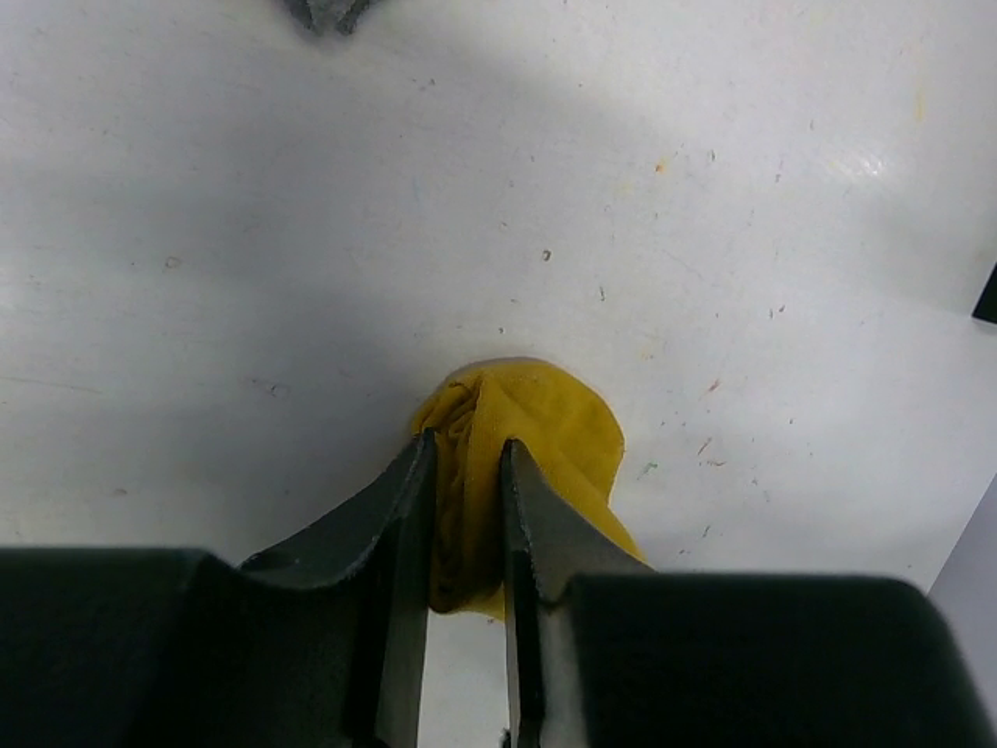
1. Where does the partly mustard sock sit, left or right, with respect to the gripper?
right
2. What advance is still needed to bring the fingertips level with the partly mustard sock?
0.7 inches
